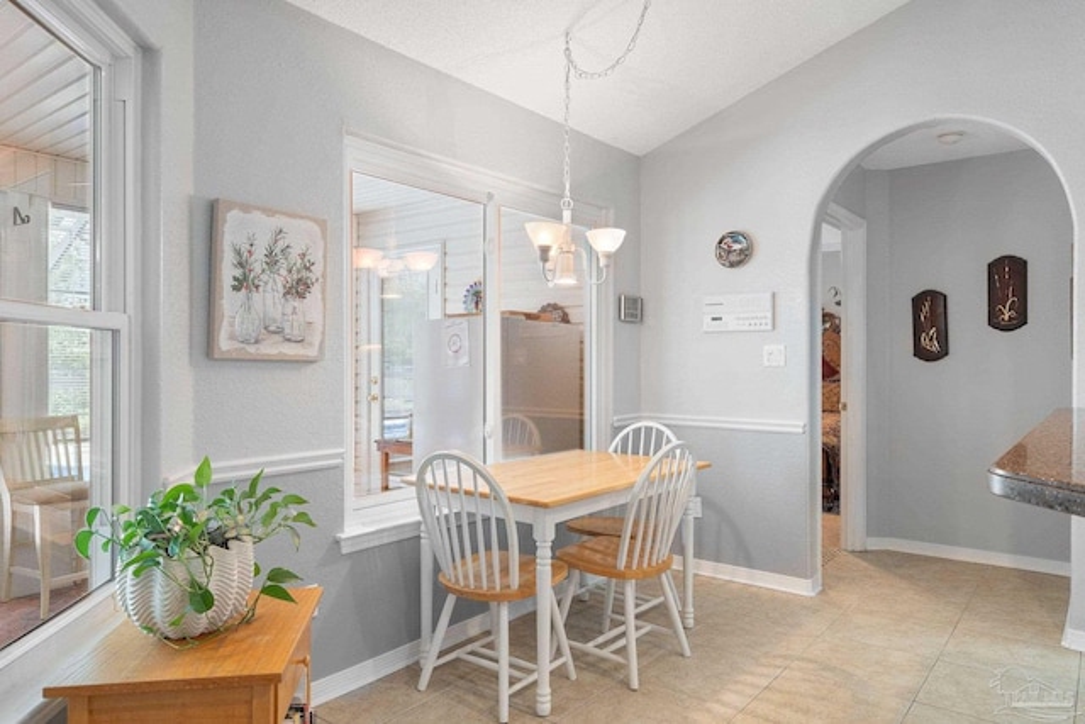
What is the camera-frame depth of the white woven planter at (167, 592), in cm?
144.4
